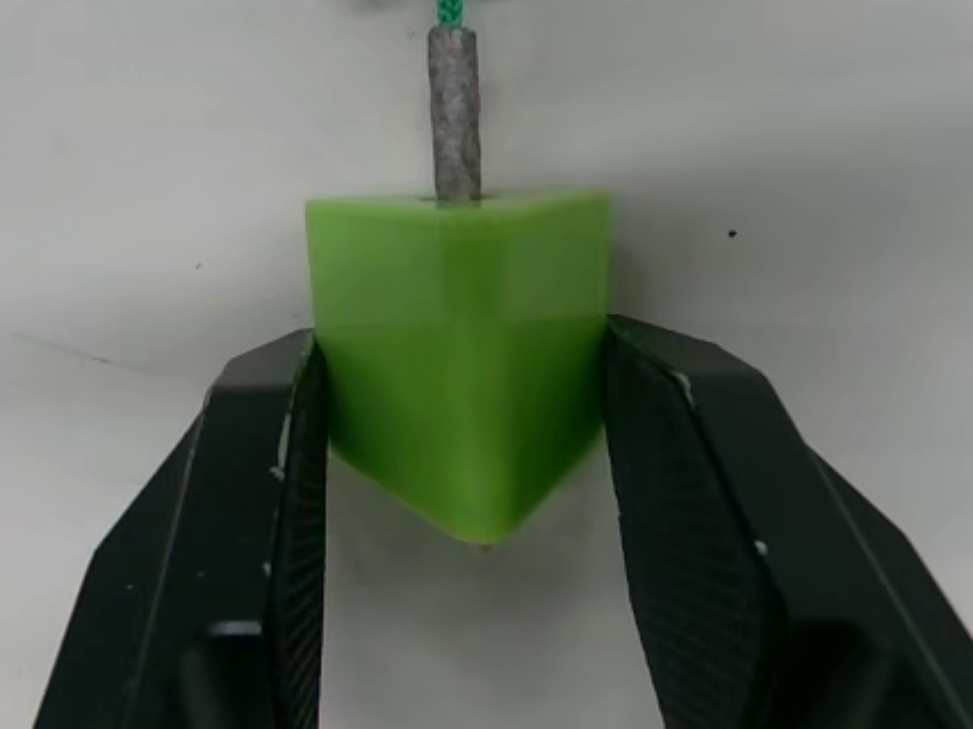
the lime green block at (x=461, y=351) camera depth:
3.1in
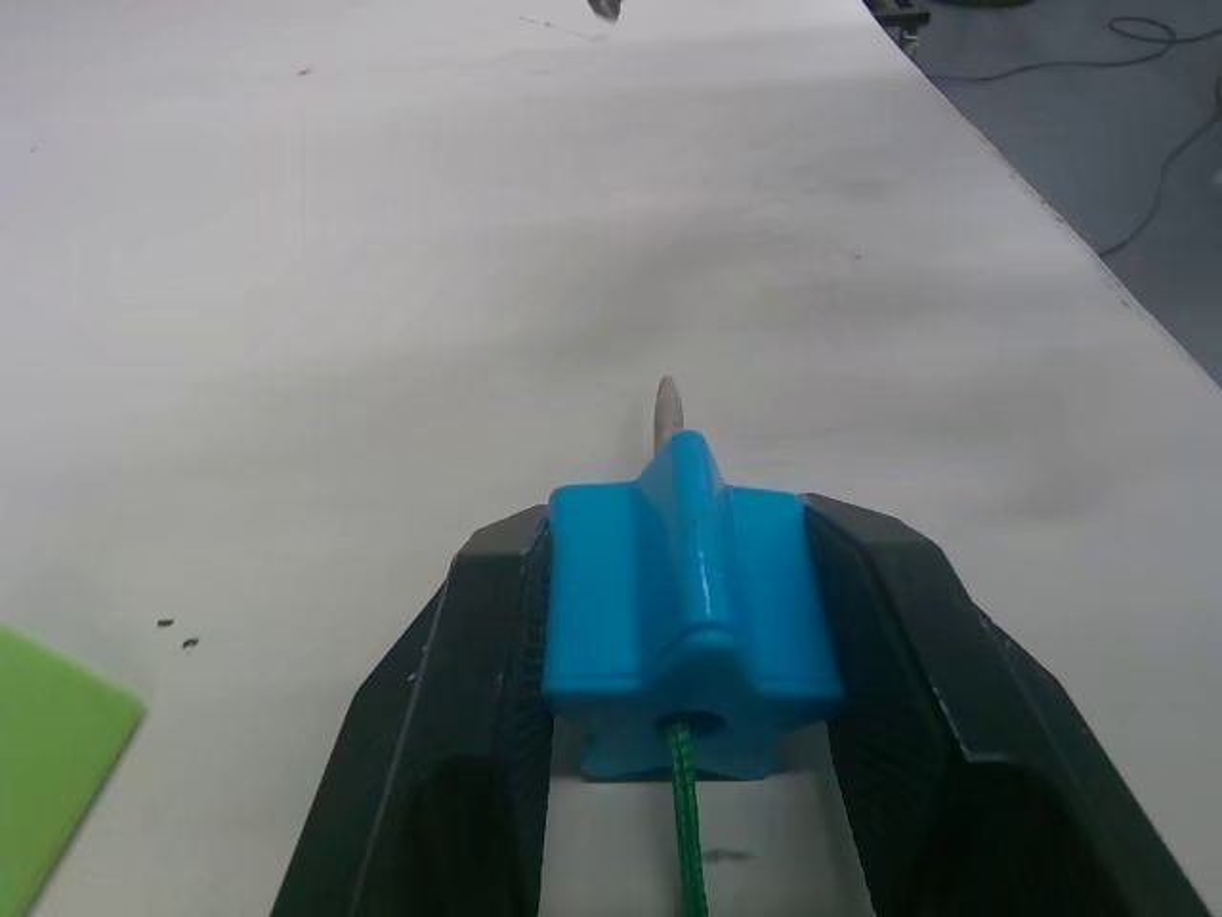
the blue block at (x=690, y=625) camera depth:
2.7in
